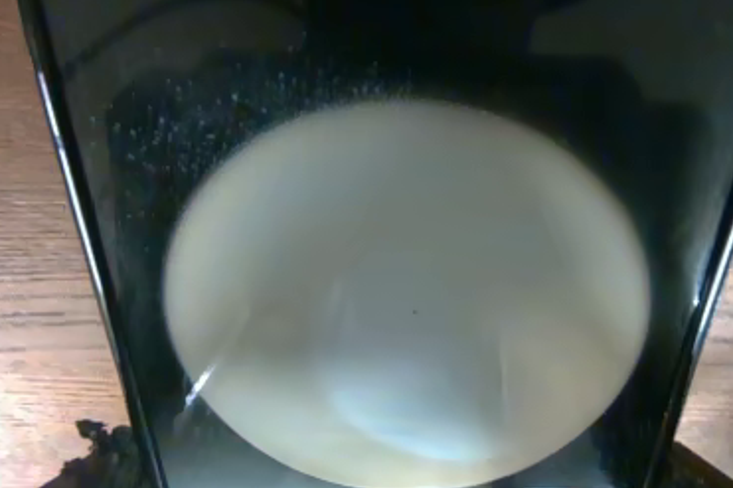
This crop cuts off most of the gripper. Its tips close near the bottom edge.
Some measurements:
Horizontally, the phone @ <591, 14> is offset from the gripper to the right.
